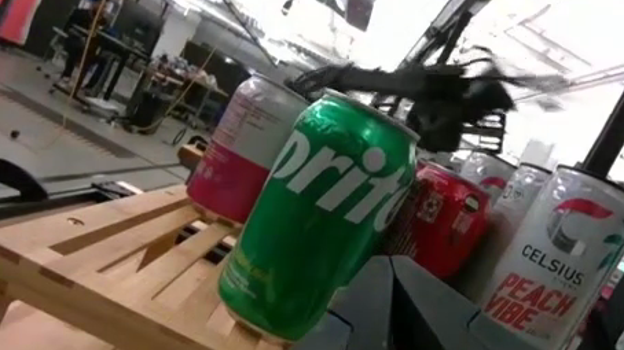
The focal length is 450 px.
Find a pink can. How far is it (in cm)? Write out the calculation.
Pixel: (239, 148)
Edge pixels: (210, 210), (278, 85)
Span in pixels = √((278 - 210)² + (210 - 85)²) = 142 px
Actual span ≈ 11.7 cm
Distance = focal length × actual span / span in pixels = 450 × 11.7 / 142 = 37.1 cm
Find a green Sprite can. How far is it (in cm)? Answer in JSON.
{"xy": [315, 217], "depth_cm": 20.5}
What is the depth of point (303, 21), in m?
5.502
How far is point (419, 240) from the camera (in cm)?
30.6
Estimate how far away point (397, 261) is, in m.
0.102
